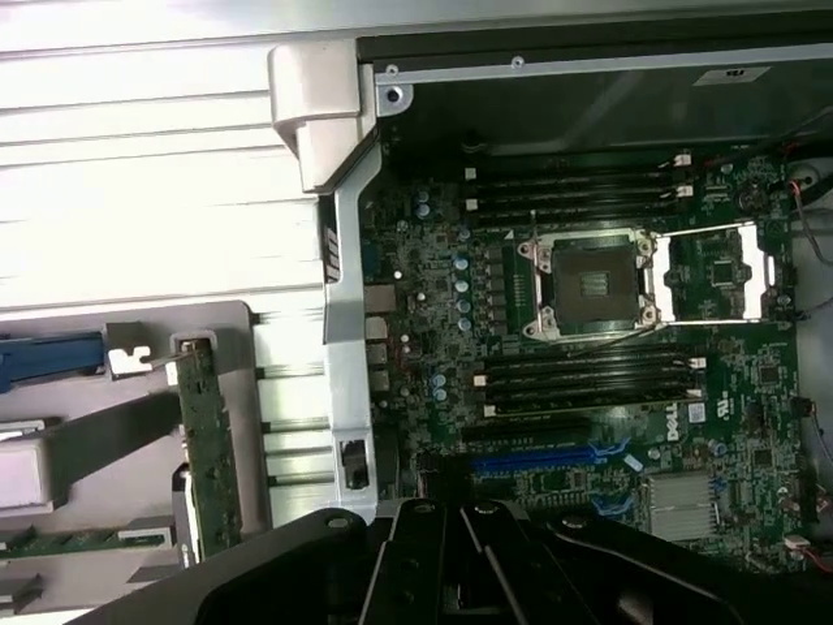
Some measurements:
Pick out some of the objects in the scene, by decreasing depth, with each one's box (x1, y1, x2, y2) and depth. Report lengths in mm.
1. gray plastic part: [0, 301, 271, 609]; 366 mm
2. green computer motherboard: [361, 150, 815, 572]; 355 mm
3. blue plastic part: [591, 496, 634, 517]; 352 mm
4. green circuit board: [0, 529, 165, 560]; 352 mm
5. blue plastic part: [471, 438, 630, 474]; 351 mm
6. green circuit board: [176, 339, 241, 559]; 309 mm
7. blue plastic part: [0, 333, 105, 393]; 256 mm
8. gray plastic part: [0, 393, 181, 517]; 225 mm
9. gray plastic part: [268, 39, 376, 193]; 200 mm

